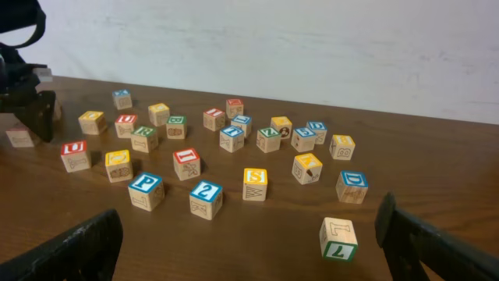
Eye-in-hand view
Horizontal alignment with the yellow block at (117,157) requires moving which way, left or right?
Left
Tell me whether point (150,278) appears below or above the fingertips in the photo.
Below
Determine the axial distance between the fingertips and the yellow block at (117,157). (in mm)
226 mm
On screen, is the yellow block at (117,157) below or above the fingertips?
Above
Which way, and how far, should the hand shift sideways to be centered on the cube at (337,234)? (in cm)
Right by 9.2 cm
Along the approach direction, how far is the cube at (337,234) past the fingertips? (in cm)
12.4 cm
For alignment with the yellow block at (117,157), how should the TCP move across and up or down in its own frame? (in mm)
Left by 177 mm; down by 92 mm
